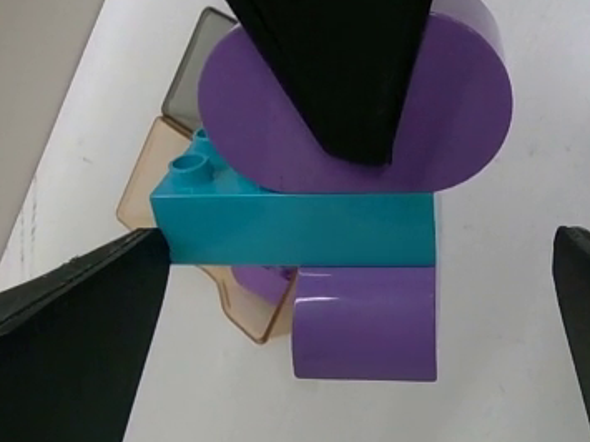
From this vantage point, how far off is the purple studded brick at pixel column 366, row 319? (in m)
Close to 0.139 m.
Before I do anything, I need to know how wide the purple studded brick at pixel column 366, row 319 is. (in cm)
Just about 3.1 cm.
